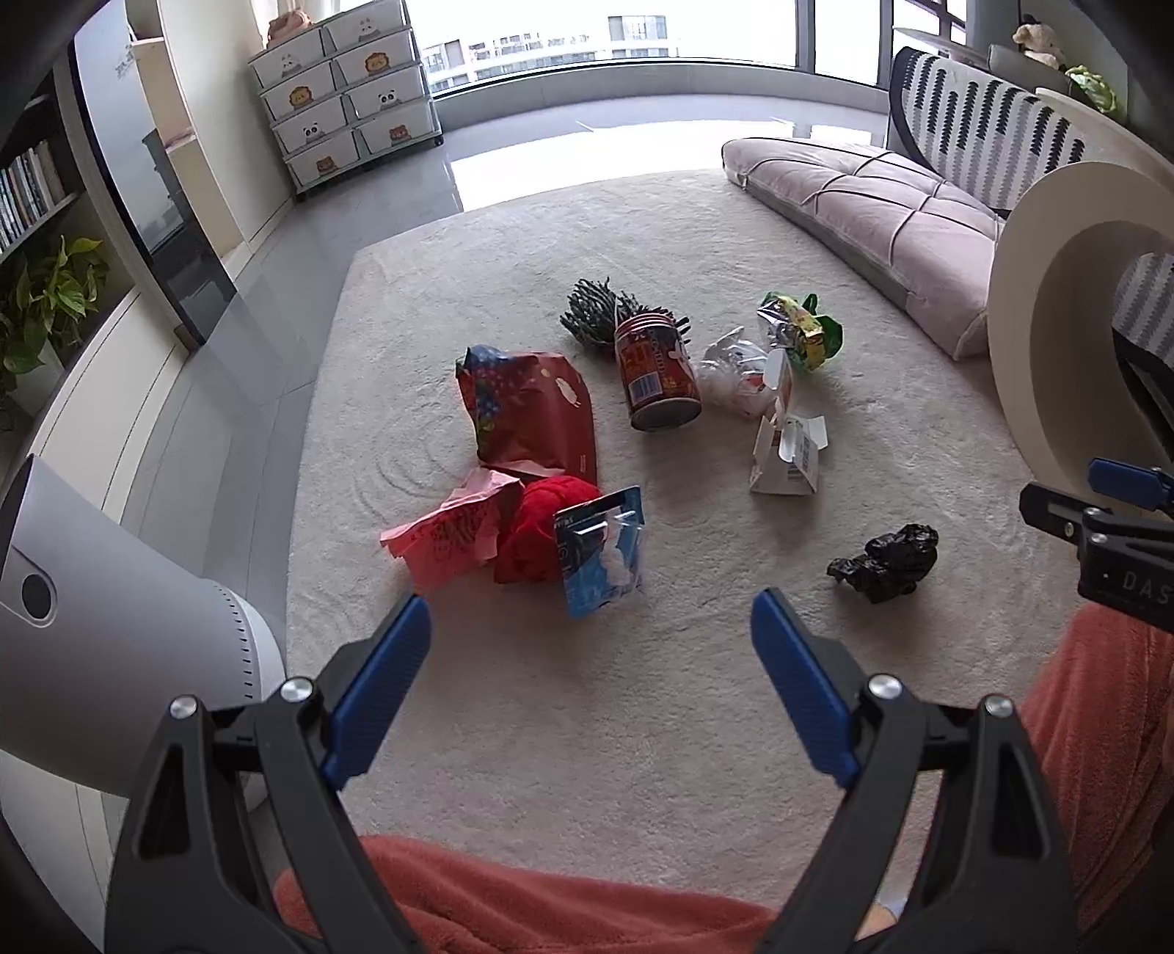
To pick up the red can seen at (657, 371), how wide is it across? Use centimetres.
5.9 cm
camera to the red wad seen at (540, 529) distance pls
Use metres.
0.282 m
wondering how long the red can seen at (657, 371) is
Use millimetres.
102 mm
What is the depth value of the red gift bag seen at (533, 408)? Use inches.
14.4 in
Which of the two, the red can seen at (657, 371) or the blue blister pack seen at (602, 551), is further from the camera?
The red can
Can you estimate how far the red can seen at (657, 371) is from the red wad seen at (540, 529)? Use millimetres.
165 mm
